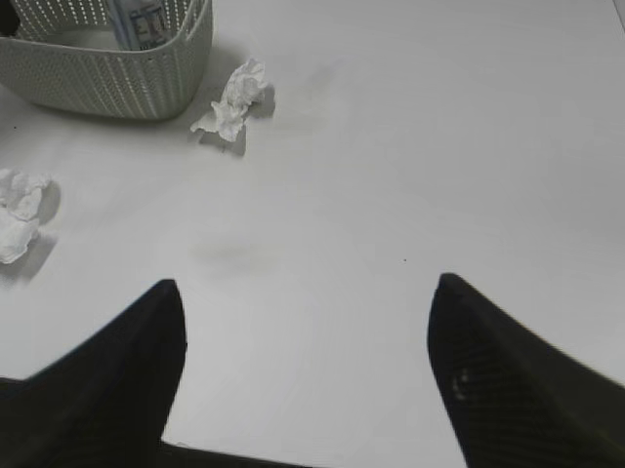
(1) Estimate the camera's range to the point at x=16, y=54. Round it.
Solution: 0.36m
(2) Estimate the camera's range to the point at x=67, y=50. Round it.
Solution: 0.35m
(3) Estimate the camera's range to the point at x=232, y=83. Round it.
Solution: 0.44m
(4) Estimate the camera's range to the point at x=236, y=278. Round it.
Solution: 0.34m
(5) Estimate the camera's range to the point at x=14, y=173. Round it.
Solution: 0.35m
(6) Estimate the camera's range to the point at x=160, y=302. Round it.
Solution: 0.10m
